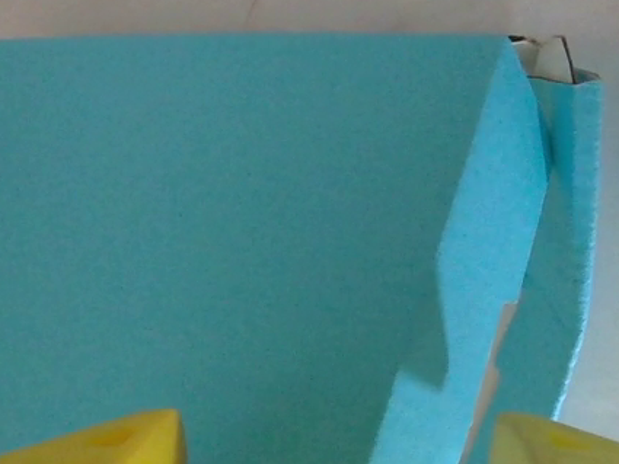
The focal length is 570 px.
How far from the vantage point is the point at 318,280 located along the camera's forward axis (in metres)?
0.111

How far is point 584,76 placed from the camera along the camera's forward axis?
0.417ft

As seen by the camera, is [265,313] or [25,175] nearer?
[265,313]

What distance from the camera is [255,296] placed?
116 millimetres

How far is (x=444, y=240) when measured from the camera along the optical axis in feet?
0.335

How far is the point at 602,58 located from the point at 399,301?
0.247 ft

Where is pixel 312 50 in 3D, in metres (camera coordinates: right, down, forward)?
(0.001, -0.042, 0.132)

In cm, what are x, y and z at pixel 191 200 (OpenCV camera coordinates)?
(-2.7, -0.7, 13.4)

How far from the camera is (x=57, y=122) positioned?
16.9cm

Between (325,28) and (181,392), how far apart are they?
0.348 feet

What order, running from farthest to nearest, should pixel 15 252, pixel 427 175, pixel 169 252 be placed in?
1. pixel 15 252
2. pixel 169 252
3. pixel 427 175

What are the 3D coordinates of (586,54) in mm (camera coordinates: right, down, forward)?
(63, -40, 127)

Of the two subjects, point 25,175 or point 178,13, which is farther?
point 178,13

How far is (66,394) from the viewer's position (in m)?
0.132

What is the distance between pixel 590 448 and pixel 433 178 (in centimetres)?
5.2

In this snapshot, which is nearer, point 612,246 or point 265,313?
point 265,313

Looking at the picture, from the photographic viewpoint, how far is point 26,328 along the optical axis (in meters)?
0.146

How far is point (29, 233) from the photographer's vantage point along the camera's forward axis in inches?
6.22

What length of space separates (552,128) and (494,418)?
82 millimetres

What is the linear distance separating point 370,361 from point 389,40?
0.223 ft

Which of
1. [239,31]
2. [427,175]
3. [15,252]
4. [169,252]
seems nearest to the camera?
[427,175]

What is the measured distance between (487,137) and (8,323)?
0.414 ft

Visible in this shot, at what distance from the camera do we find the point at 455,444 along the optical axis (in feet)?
0.367
